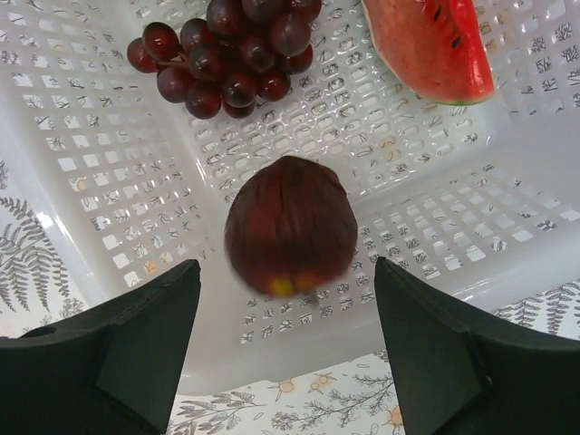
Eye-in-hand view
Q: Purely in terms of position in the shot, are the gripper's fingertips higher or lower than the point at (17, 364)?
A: higher
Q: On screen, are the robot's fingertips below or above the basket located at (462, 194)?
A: below
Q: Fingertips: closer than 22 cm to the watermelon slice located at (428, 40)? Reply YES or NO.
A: YES
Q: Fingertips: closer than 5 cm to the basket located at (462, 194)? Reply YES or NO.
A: NO
